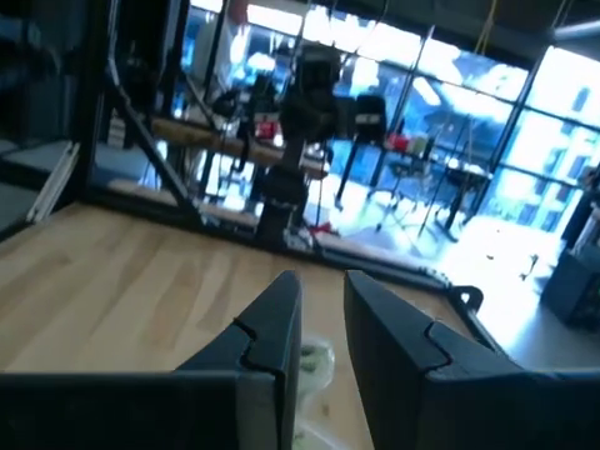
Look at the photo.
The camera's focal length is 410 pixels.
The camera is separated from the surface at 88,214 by 698 mm.
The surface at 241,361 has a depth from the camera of 61 mm.
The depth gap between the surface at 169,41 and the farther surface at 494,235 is 2812 mm.
